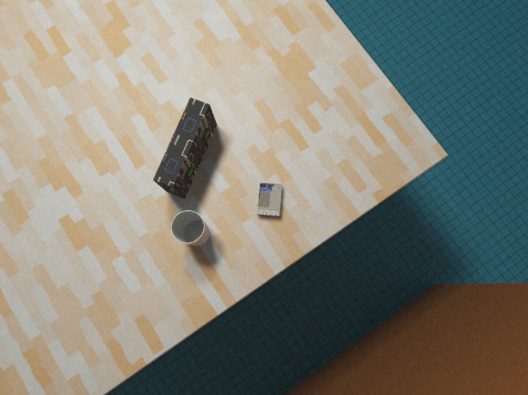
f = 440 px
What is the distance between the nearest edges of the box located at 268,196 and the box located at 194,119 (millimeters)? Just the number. 139
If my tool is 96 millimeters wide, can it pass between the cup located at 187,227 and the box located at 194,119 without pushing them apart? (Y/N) N
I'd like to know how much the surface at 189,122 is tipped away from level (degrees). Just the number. 0
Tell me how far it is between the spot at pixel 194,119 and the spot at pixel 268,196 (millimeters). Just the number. 218
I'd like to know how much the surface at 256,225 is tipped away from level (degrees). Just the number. 0
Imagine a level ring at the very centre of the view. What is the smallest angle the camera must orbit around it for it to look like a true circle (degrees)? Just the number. 12
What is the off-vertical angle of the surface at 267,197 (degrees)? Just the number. 90
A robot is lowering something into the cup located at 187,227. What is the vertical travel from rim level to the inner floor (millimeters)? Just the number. 93
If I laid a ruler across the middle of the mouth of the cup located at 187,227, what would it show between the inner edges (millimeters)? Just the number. 61
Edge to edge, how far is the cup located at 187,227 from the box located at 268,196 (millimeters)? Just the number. 106
